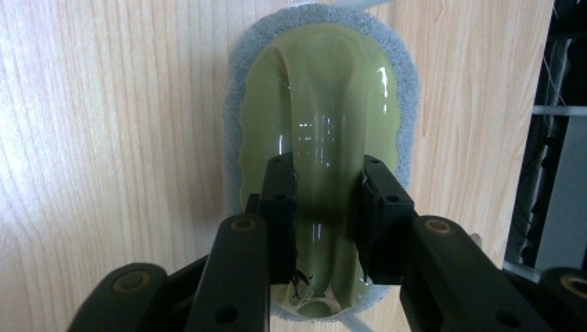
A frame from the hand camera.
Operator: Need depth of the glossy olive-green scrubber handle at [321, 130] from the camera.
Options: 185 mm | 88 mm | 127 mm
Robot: 88 mm
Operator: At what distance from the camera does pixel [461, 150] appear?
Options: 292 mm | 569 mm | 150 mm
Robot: 292 mm
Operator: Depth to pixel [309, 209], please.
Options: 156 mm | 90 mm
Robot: 90 mm
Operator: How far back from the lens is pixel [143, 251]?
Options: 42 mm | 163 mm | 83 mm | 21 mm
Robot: 163 mm
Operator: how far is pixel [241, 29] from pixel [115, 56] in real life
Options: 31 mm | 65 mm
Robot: 65 mm
